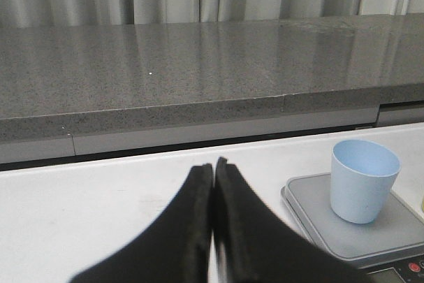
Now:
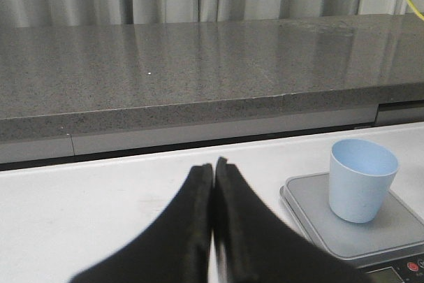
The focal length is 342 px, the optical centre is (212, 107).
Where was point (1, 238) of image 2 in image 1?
[1, 238]
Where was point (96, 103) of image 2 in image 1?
[97, 103]
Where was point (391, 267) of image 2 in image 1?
[393, 268]
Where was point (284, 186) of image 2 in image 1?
[285, 186]
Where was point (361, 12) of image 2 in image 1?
[362, 13]
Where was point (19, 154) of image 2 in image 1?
[20, 154]
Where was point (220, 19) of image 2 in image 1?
[221, 20]
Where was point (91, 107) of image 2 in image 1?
[92, 107]
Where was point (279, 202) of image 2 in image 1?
[280, 203]
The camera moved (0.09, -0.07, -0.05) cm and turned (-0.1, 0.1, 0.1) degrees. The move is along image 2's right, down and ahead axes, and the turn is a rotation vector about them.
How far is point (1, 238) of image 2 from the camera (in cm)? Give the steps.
Match in image 1: (1, 238)
Lens distortion: small
Without the rotation = (1, 238) rotated by (0.1, -0.1, -0.1) degrees = (1, 238)
Shift in x = 1 - 1 = 0 px, too small to triangulate
Depth: about 44.6 cm
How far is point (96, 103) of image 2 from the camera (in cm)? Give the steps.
Match in image 1: (97, 103)
Lens distortion: small
Without the rotation = (97, 103) rotated by (0.1, -0.1, -0.1) degrees = (96, 103)
Shift in x = 96 - 96 = 0 px, too small to triangulate
Depth: about 58.2 cm
